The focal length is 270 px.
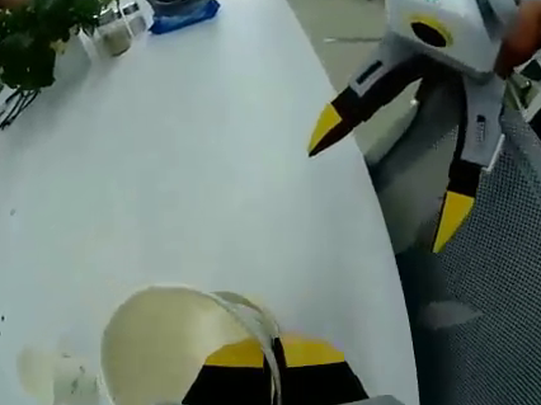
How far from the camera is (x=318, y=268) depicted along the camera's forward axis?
0.883 feet

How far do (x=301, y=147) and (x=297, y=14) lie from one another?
2.25 m

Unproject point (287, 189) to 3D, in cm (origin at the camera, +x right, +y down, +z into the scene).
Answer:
(2.0, -1.5, 31.1)

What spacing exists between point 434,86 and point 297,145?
18.8 centimetres

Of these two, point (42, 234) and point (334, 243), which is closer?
point (334, 243)

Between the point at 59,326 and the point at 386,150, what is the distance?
479 millimetres

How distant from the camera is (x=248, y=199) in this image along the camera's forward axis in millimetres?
308

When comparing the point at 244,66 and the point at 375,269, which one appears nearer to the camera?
the point at 375,269

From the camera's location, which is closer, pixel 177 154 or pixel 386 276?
pixel 386 276

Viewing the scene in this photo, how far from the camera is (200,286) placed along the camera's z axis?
0.877 feet

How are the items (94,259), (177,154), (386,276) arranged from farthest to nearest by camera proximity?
(177,154) > (94,259) > (386,276)

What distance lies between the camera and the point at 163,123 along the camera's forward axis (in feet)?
1.23

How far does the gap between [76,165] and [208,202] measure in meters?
0.26

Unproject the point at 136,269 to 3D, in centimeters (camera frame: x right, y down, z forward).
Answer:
(-15.6, 7.7, 27.8)

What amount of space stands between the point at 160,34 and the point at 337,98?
554mm

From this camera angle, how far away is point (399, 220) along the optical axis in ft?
0.97

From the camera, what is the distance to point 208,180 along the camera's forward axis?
0.32 meters

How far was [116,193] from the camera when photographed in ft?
1.07

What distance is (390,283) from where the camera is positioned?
255mm

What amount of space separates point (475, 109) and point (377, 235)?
178mm

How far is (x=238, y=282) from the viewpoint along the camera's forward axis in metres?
0.27

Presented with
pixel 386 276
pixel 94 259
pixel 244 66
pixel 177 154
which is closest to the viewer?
pixel 386 276

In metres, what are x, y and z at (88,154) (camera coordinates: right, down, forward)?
(-0.301, -0.082, 0.365)
